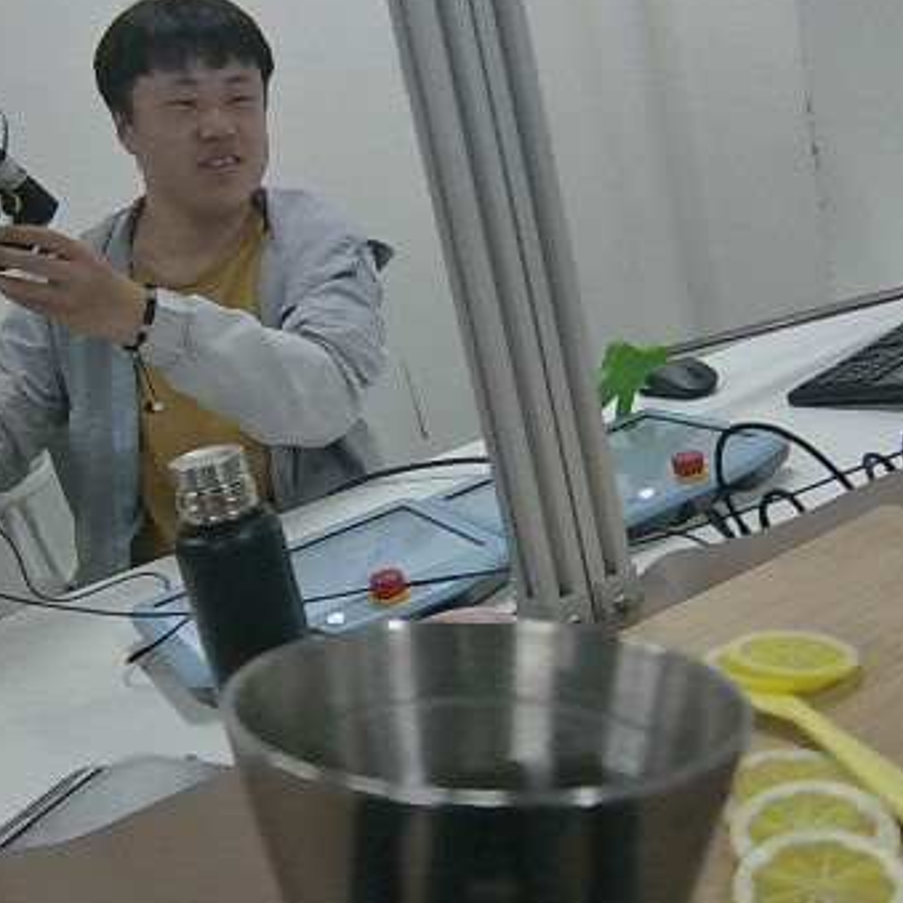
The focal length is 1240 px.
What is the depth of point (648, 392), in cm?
151.3
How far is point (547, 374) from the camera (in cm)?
65.1
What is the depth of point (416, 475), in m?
1.391
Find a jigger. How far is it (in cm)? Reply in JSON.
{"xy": [488, 800], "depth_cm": 18.1}
